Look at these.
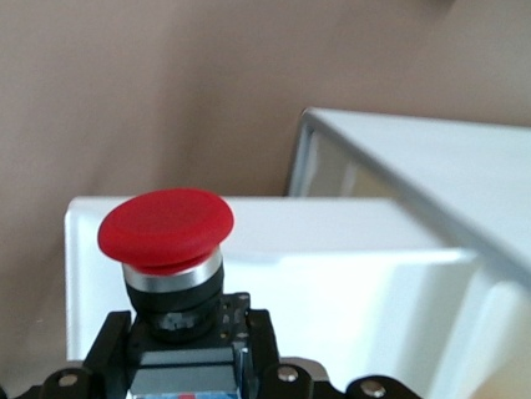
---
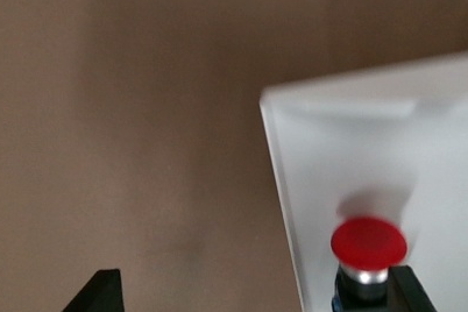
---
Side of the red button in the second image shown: right.
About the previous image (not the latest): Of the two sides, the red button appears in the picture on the left.
